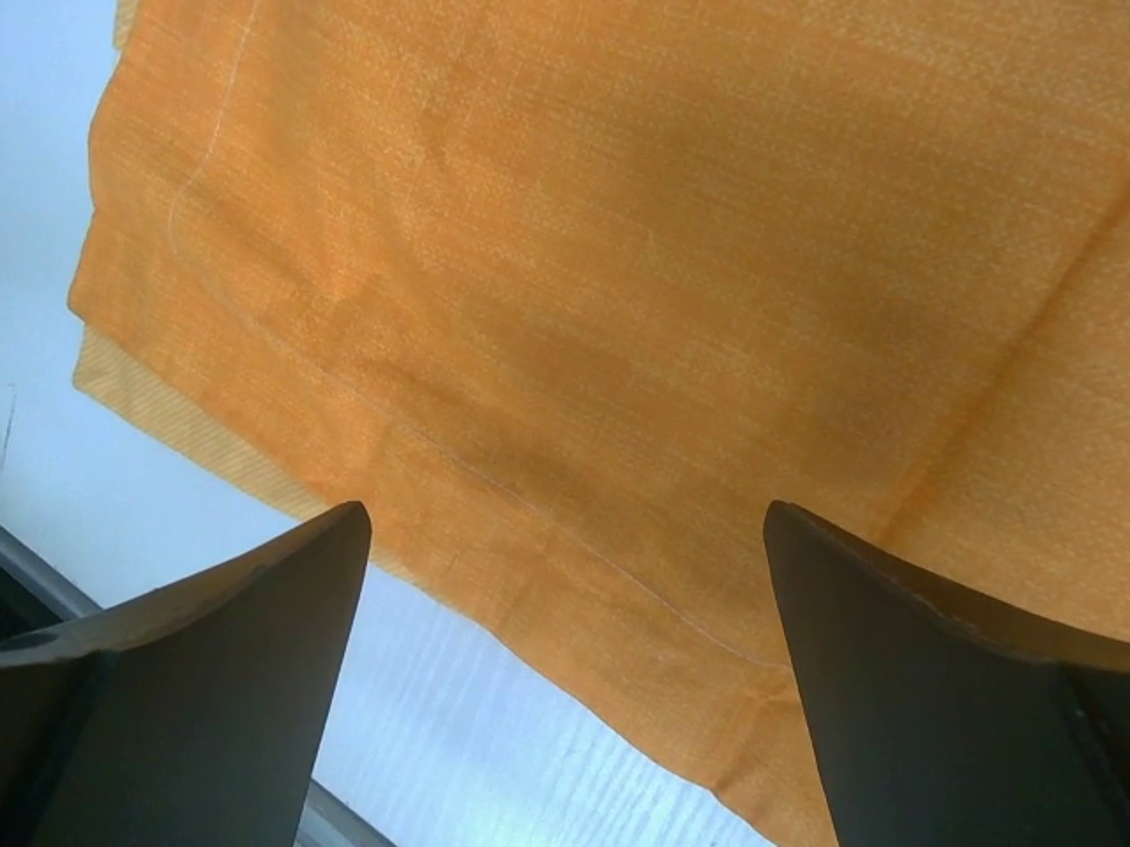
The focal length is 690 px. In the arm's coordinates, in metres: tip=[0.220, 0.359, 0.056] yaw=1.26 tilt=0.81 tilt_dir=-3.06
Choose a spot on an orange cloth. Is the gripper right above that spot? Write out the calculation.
Orange cloth: at (555, 281)
Spot straight below the gripper: (617, 477)
Gap right in the image ≈ -0.017 m
Gap up in the image ≈ 0.052 m
Image right, in the arm's axes = (cos(yaw), sin(yaw)) = (cos(1.26), sin(1.26)) = (0.306, 0.952)
Image up, in the arm's axes = (-sin(yaw), cos(yaw)) = (-0.952, 0.306)
Move = gap right × image right + gap up × image up = -0.017 × (0.306, 0.952) + 0.052 × (-0.952, 0.306) = (-0.055, 0.000) m
Target = tip + move = (0.220, 0.359) + (-0.055, 0.000) = (0.165, 0.359) m
Distance to move = √((-0.055)² + 0.000²) = 0.055 m
Lined up (within 0.02 m)? 0.055 ≥ 0.02, so no
